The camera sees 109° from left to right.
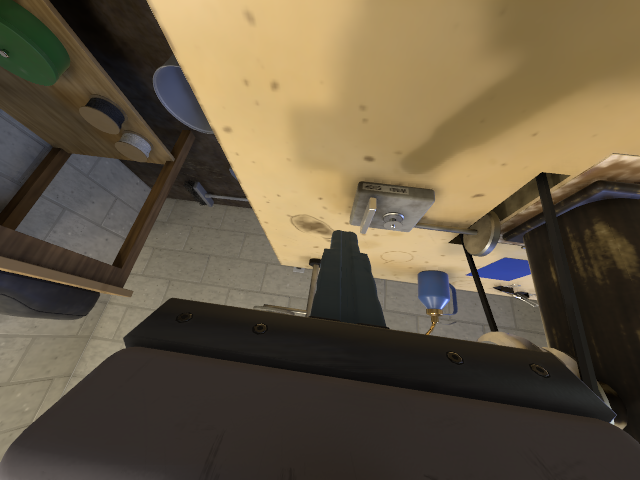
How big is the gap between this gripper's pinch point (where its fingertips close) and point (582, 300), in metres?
0.23

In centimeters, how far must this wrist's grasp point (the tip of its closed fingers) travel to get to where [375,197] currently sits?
8.0

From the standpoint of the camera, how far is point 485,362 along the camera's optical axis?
0.07 m

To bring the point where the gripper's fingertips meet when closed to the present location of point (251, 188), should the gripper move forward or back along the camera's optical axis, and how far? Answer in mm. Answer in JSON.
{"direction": "forward", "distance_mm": 97}

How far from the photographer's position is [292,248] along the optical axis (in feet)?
1.61

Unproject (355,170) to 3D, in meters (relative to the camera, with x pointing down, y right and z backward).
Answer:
(-0.074, 0.038, -0.245)

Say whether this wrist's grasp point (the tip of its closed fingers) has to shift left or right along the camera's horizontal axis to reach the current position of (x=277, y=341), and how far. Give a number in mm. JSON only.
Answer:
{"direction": "left", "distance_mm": 33}

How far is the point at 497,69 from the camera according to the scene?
144 mm

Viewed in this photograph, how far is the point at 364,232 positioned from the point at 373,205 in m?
0.06

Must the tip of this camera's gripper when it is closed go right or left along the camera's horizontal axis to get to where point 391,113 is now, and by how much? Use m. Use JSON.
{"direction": "right", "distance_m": 0.035}

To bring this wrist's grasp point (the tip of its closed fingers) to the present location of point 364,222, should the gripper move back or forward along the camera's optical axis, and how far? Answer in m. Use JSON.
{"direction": "forward", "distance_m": 0.066}

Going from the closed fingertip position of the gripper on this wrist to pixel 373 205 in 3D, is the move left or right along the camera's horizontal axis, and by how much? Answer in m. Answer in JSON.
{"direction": "right", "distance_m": 0.036}

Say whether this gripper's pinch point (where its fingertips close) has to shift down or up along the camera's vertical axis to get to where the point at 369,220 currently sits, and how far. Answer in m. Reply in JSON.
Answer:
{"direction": "up", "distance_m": 0.026}

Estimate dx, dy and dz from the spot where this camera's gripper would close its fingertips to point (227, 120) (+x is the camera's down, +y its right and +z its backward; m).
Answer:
(-0.112, -0.105, -0.002)

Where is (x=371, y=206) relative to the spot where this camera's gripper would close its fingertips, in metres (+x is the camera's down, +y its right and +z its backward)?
(-0.039, 0.034, -0.038)

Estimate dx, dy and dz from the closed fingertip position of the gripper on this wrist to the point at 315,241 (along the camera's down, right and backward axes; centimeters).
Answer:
(0.0, -2.9, -23.2)

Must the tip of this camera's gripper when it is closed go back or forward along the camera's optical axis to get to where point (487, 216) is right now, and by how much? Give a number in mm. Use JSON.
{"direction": "forward", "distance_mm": 83}

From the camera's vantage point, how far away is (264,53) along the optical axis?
0.15 metres
